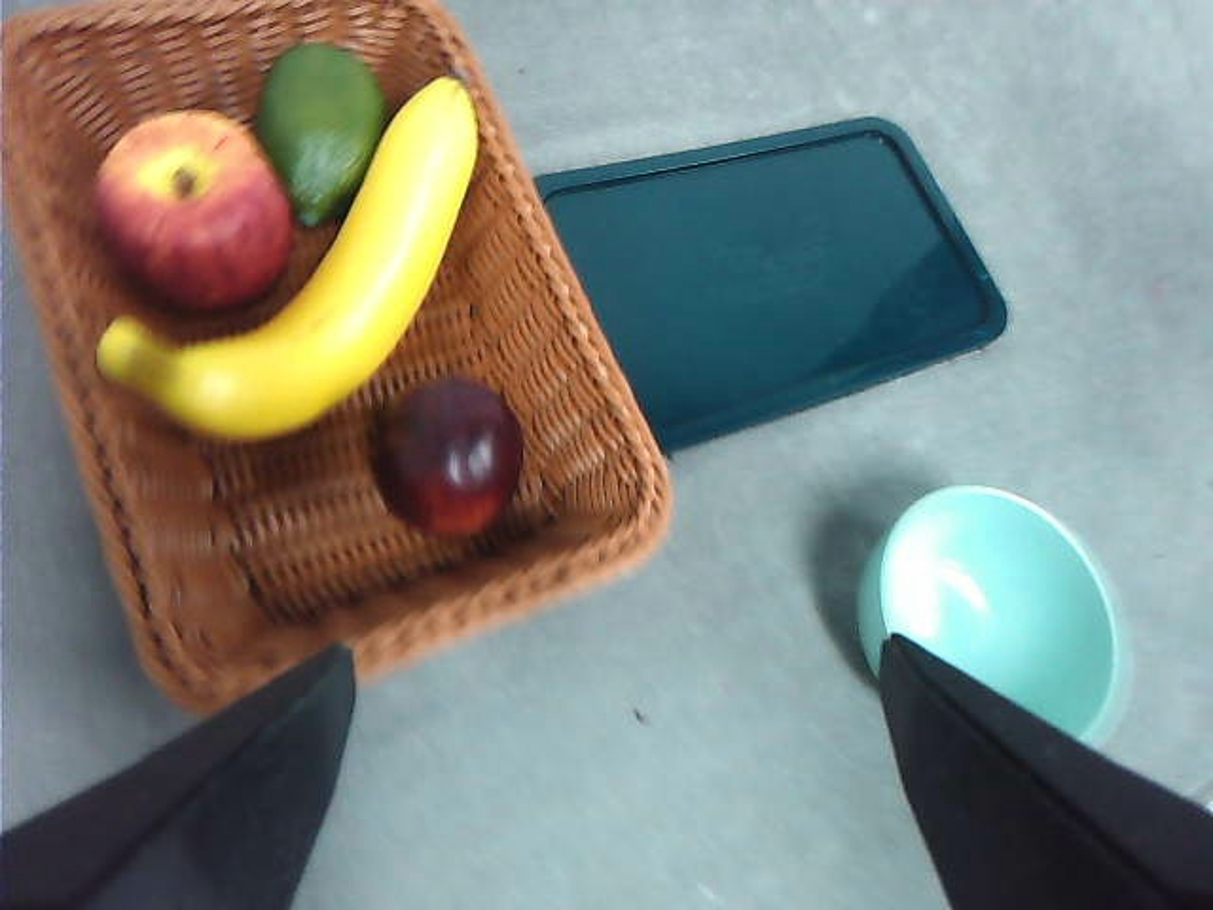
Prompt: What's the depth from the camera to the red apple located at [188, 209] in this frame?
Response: 316 millimetres

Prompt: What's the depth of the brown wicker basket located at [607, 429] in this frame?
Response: 359 millimetres

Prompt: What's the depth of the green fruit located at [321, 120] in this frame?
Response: 360 millimetres

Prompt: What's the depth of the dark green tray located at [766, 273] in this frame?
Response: 477 millimetres

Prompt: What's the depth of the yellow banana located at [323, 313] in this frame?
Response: 341 millimetres

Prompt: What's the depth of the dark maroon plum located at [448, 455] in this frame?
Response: 319 millimetres

